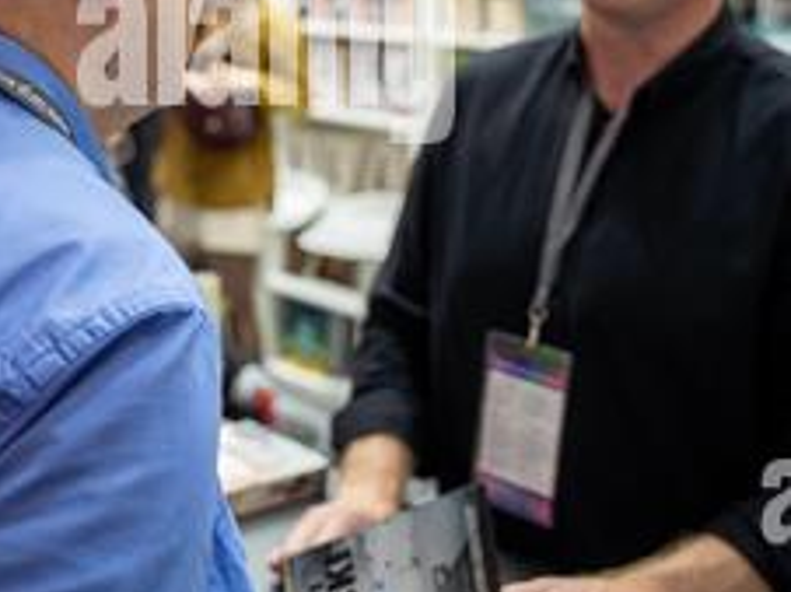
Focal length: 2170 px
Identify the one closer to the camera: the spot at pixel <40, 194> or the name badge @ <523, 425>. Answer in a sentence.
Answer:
Comparing how far the spot at pixel <40, 194> and the name badge @ <523, 425> are from the camera, the nearer is the spot at pixel <40, 194>.
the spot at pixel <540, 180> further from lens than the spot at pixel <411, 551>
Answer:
yes
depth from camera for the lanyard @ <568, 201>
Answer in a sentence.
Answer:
The photo places the lanyard @ <568, 201> at a depth of 1.67m.
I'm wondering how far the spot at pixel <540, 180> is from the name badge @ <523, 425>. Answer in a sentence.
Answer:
A straight line from the name badge @ <523, 425> to the spot at pixel <540, 180> would be 0.20m long.
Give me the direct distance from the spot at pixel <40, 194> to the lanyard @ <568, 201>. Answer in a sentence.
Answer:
From the spot at pixel <40, 194> to the lanyard @ <568, 201> it is 0.71m.
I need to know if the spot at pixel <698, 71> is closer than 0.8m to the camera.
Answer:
no
